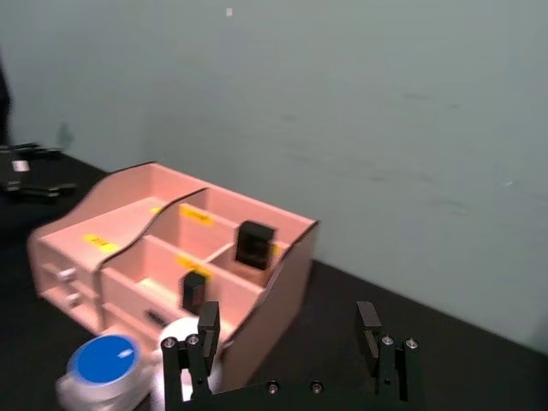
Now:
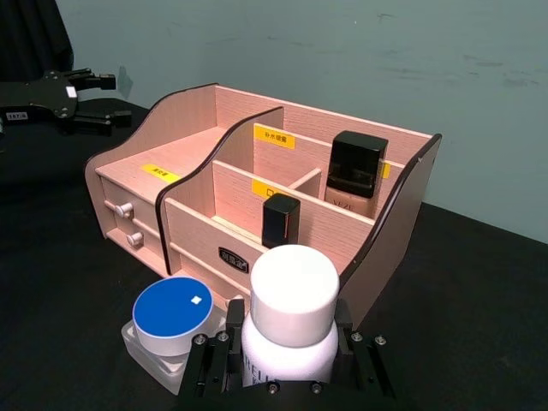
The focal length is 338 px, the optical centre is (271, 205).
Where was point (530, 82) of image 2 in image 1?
[389, 179]
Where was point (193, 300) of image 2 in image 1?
[120, 354]
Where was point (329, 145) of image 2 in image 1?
[237, 227]
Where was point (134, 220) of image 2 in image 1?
[72, 283]
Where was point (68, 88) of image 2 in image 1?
[18, 162]
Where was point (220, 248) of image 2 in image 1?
[145, 312]
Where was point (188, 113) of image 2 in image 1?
[127, 187]
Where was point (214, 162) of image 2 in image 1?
[146, 238]
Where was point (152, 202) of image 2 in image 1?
[90, 271]
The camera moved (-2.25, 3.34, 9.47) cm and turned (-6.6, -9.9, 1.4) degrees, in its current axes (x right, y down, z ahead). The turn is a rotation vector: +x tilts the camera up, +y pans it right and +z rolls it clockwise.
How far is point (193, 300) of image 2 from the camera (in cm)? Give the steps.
Match in image 1: (120, 354)
Lens distortion: small
Without the rotation = (120, 354) rotated by (6.6, 9.9, -1.4) degrees = (193, 305)
Shift in y = 305 - 300 = 5 px, too small to triangulate
Depth by eye ≈ 23.3 cm
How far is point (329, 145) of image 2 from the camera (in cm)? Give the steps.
Match in image 1: (237, 227)
Lens distortion: small
Without the rotation = (237, 227) rotated by (6.6, 9.9, -1.4) degrees = (296, 188)
Shift in y = 188 - 145 = 43 px
Pixels from centre = 188 - 205 = -17 px
Depth = (focal length · move down - pixels from centre · move ahead) / shift = (338 · 3.34 - (-17) · 9.47) / 43 = (1128.92 - (-160.99)) / 43 = 1289.91 / 43 = 30.0 cm
